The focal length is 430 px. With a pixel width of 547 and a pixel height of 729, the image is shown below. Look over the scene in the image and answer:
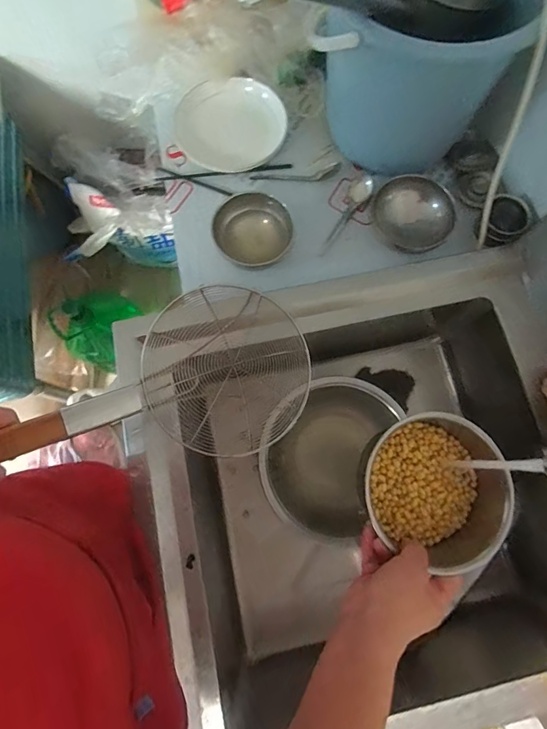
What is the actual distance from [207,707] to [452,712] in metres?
0.309

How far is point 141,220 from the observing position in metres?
1.173

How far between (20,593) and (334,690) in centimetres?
26.9

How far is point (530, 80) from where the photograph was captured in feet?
1.654

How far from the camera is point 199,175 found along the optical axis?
2.493ft

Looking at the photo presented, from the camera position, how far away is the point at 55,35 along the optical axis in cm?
111.0

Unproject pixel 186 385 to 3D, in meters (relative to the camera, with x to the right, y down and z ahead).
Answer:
(-0.116, 0.024, 0.597)

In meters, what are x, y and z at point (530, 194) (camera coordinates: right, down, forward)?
(0.433, -0.286, 0.688)

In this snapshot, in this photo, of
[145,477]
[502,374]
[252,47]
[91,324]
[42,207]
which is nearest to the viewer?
[145,477]

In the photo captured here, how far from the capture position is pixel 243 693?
2.465 ft

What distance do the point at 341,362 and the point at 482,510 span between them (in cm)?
39.4

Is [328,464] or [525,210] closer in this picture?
[525,210]

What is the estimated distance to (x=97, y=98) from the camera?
3.907 feet

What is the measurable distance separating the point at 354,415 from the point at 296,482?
172 millimetres

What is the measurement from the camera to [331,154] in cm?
78.1

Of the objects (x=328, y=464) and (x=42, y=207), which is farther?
(x=42, y=207)

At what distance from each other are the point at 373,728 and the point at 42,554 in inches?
11.98

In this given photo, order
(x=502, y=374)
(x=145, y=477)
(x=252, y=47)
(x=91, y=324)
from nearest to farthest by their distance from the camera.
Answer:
(x=145, y=477) → (x=252, y=47) → (x=502, y=374) → (x=91, y=324)

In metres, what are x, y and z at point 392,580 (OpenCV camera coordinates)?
(0.121, 0.213, 0.460)

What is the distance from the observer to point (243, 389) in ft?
2.932

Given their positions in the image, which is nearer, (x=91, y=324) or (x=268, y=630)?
(x=268, y=630)

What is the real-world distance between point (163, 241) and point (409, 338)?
31.93 inches

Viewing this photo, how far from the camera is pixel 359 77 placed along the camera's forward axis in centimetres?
60.9
